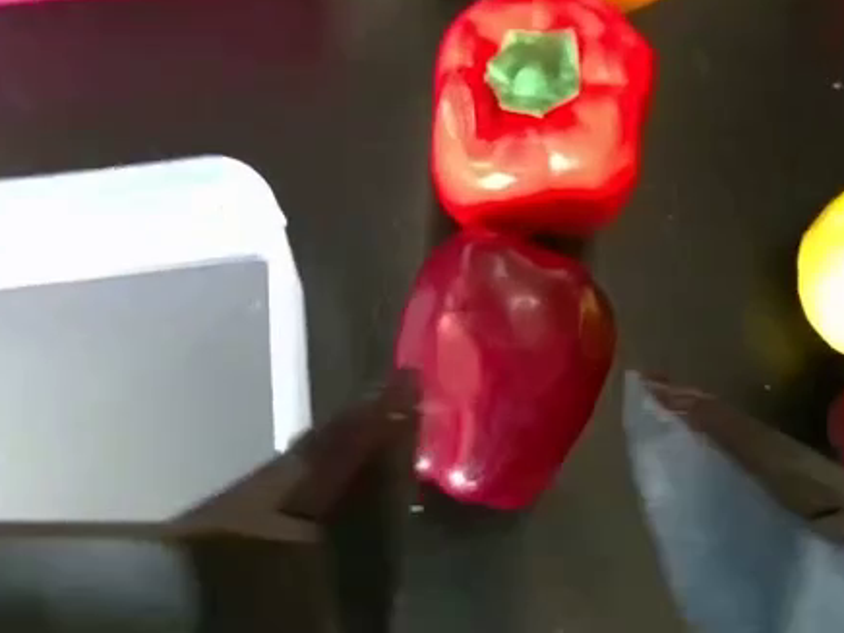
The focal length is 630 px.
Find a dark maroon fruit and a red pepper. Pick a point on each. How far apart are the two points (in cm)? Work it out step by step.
Dark maroon fruit: at (504, 366), depth ≈ 16.2 cm
Red pepper: at (542, 107), depth ≈ 18.9 cm
Offset across the image ≈ 7.6 cm
Depth offset = 18.9 - 16.2 = 2.7 cm
Total distance = √(offset across the image² + depth offset²) = √(7.6² + 2.7²) = 8.1 cm
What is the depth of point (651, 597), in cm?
21.6
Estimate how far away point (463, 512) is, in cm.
22.2
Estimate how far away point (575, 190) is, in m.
0.189
